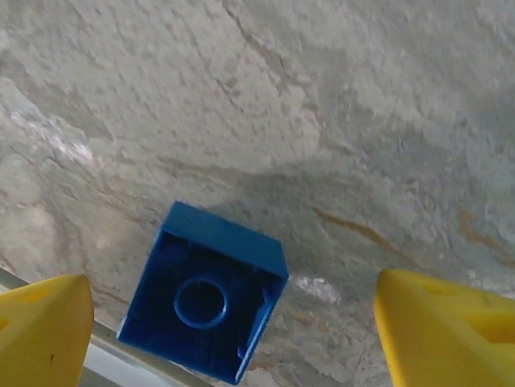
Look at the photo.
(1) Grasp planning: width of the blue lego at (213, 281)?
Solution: 3.1 centimeters.
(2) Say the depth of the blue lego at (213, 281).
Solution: 9.8 centimeters.
